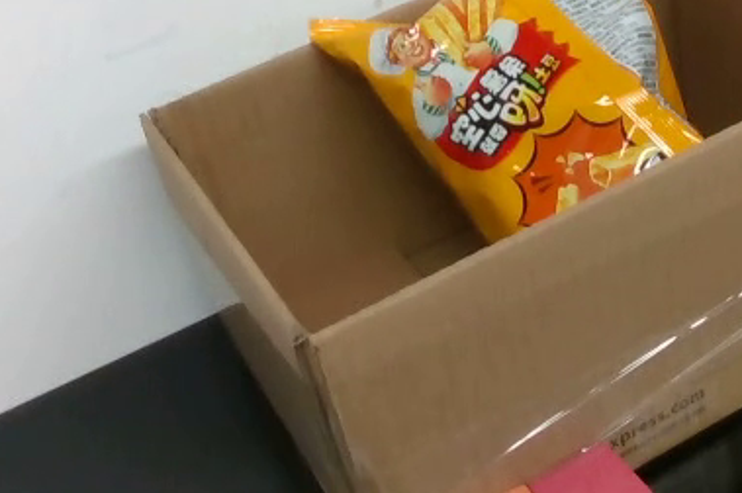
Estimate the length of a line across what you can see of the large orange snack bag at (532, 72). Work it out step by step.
Actual span ≈ 13.4 cm
Edges: (405, 130), (653, 19)
Apparent span = √((653 - 405)² + (130 - 19)²) = 272 px
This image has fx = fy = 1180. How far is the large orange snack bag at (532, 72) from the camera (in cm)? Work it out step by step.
Distance = focal length × actual span / apparent span = 1180 × 13.4 / 272 = 58.1 cm
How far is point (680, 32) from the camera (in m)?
0.685
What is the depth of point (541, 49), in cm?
55.5
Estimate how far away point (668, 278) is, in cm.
46.7
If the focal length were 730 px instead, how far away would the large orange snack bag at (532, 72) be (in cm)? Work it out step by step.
Distance = focal length × actual span / apparent span = 730 × 13.4 / 272 = 36.0 cm
